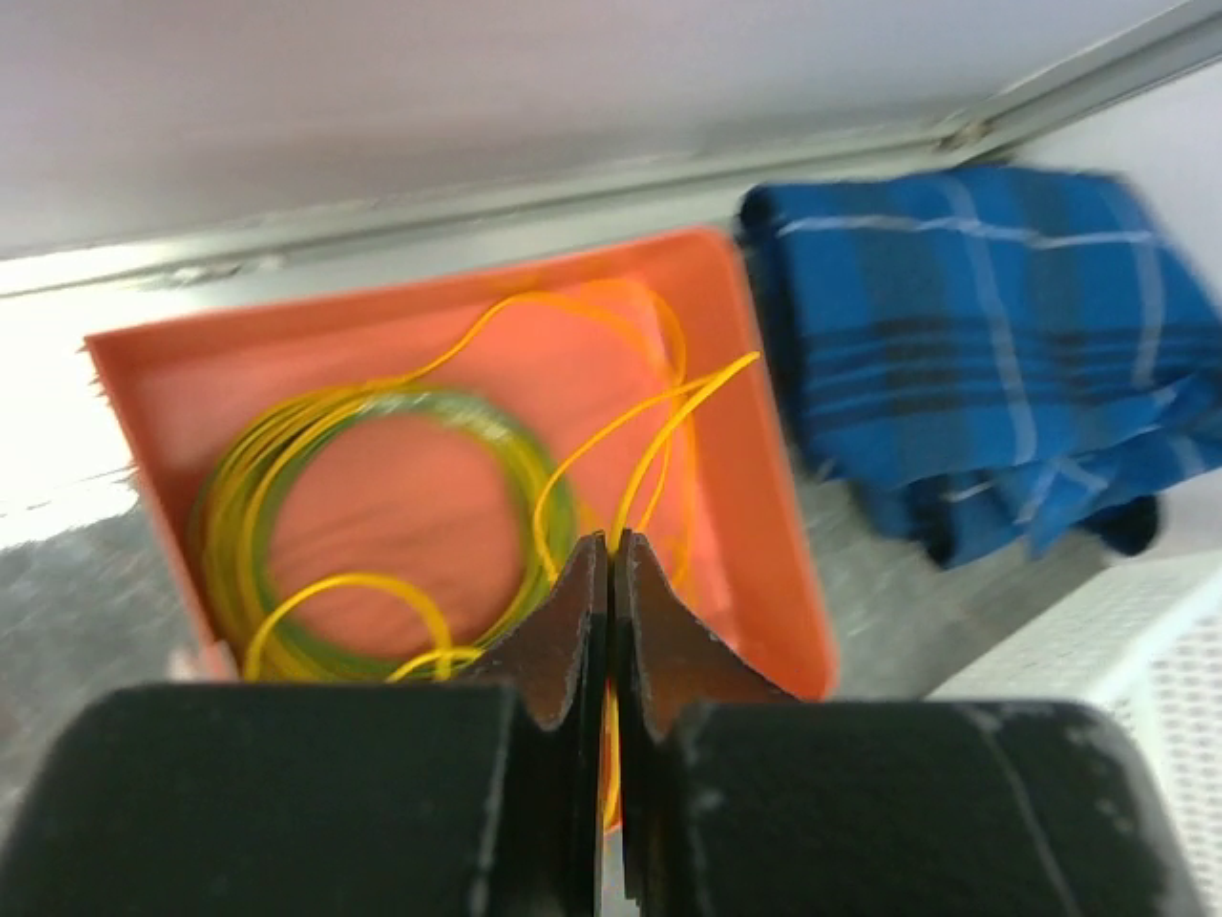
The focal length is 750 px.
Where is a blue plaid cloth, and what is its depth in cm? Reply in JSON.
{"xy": [995, 344], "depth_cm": 31.2}
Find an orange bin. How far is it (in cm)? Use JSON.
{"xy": [405, 501], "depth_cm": 26.5}
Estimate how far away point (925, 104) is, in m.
0.419
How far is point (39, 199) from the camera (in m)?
0.215
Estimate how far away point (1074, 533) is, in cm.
46.0
